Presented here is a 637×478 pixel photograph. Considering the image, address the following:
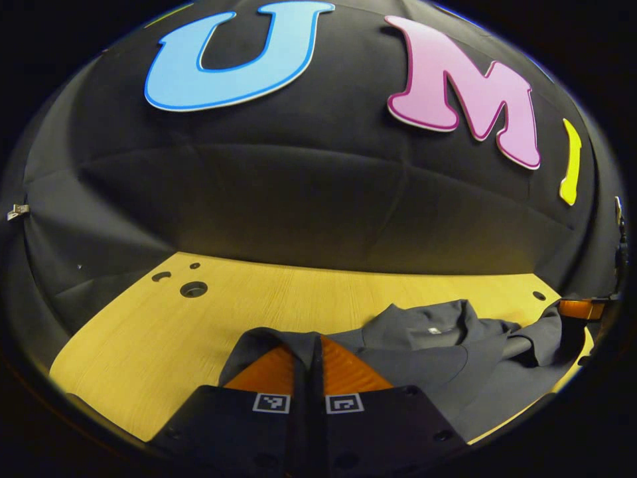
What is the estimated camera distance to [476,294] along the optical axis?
0.360 m

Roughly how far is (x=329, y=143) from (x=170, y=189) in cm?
29.7

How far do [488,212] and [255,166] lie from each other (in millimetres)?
439

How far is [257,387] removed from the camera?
0.237 feet

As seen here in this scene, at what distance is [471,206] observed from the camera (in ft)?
1.039

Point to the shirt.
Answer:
(417, 358)

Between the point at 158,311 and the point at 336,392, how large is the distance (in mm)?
332

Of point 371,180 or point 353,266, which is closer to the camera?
point 371,180

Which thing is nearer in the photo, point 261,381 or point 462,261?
point 261,381

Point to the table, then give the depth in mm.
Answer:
[164, 332], 219 mm

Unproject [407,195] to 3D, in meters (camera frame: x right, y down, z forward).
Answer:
(0.145, -0.081, 0.320)

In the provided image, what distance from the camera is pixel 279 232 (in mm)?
381

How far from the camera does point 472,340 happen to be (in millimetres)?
223

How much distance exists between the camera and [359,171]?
0.301 metres

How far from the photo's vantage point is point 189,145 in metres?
0.266

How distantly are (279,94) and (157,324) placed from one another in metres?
0.423

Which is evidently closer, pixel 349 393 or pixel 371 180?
pixel 349 393

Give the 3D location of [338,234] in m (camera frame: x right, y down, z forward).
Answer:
(0.036, -0.009, 0.380)

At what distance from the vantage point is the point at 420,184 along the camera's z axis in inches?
12.01
